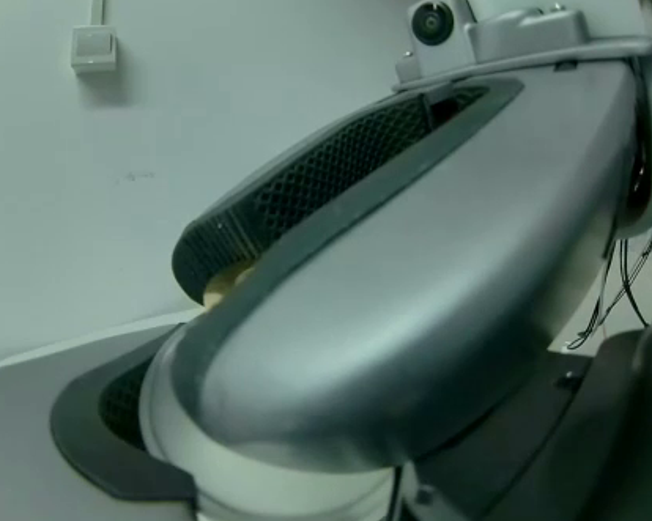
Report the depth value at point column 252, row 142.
0.510 meters
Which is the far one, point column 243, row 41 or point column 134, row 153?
Point column 243, row 41
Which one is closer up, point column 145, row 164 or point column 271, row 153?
Point column 145, row 164
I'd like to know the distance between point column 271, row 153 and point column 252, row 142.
0.060 meters
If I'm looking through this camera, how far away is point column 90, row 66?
0.199 meters
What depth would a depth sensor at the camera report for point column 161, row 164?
0.379 meters
